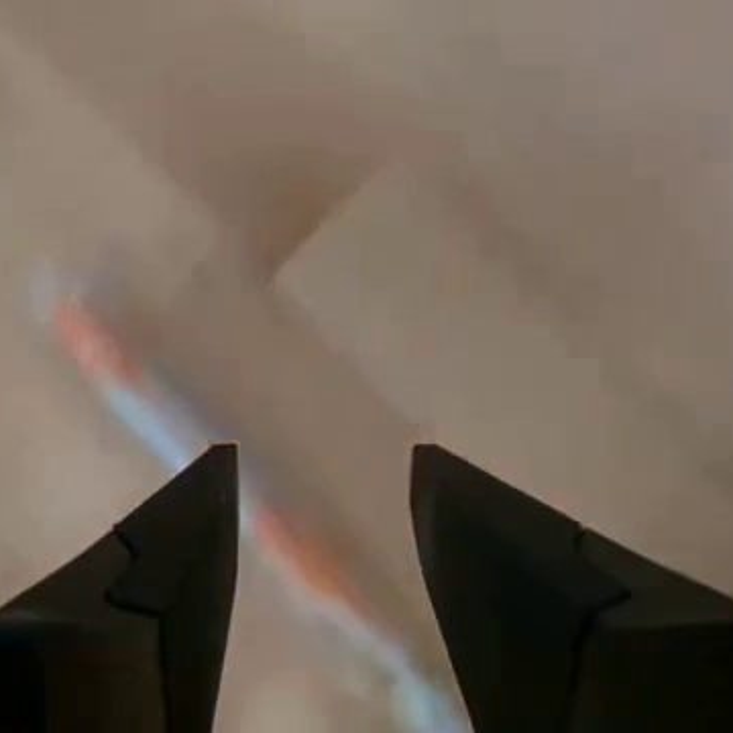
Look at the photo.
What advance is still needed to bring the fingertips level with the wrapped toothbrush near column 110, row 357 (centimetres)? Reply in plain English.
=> The wrapped toothbrush near column 110, row 357: 7.8 cm.
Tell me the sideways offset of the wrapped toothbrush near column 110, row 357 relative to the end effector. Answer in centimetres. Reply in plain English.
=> Approximately 5.5 cm to the left.
